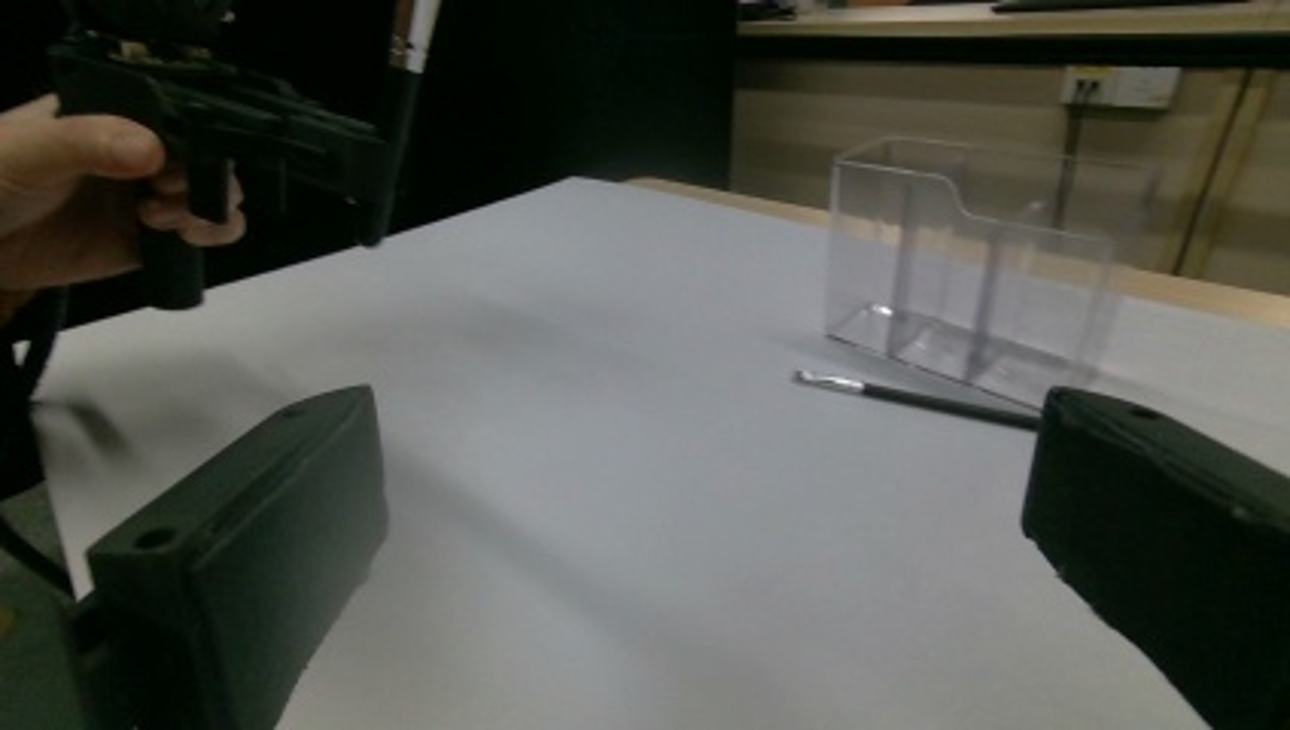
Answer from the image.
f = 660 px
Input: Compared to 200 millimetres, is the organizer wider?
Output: Nope.
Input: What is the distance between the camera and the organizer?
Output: 300 millimetres.
